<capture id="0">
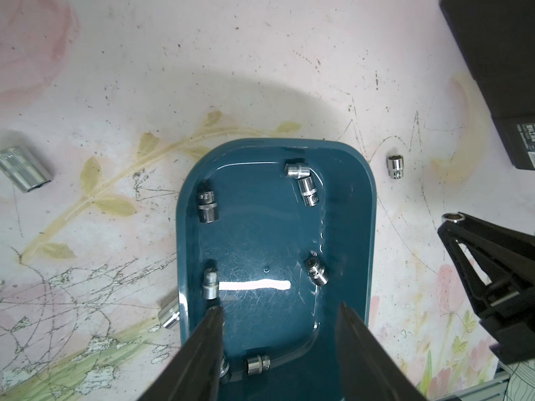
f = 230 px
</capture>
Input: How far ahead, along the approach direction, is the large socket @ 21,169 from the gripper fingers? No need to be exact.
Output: approx. 77 mm
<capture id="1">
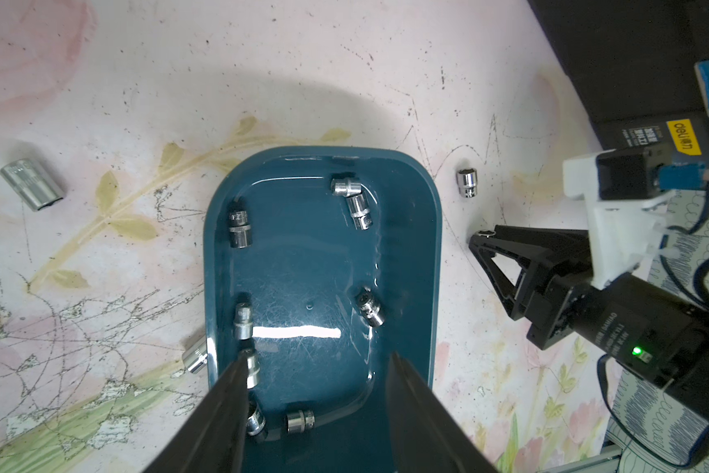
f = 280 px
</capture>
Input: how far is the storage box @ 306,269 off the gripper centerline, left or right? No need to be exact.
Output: left 11 mm
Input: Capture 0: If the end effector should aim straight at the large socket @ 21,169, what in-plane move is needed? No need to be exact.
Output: left 171 mm, up 35 mm
